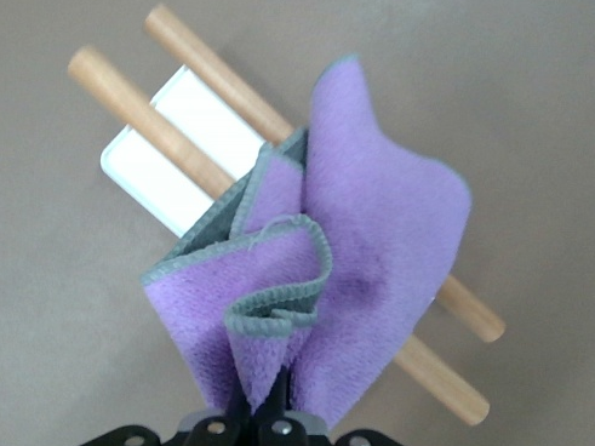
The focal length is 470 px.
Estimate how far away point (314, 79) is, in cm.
33.5
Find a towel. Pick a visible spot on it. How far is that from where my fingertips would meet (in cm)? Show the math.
Where the fingertips would meet: at (260, 409), depth ≈ 16.4 cm
Towel: at (312, 269), depth ≈ 16.7 cm
Forward = object depth − fingertip depth = 16.7 − 16.4 = 0.3 cm
Right of the fingertips ≈ 1.8 cm
Down from the fingertips ≈ -4.9 cm
Straight-line distance = √(forward² + right² + down²) = √(0.3² + 1.8² + (-4.9)²) = 5.2 cm
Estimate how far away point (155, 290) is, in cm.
15.1
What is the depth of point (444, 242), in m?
0.215
